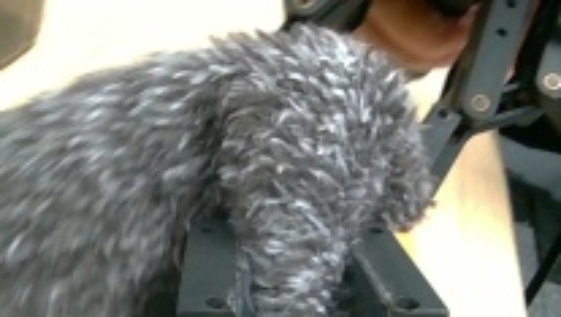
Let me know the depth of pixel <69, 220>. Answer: 97 millimeters
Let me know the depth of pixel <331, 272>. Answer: 90 millimeters
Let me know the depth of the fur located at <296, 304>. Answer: 86 millimeters
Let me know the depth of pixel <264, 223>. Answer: 91 millimeters
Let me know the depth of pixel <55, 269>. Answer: 96 millimeters
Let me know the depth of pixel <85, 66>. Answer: 314 millimeters
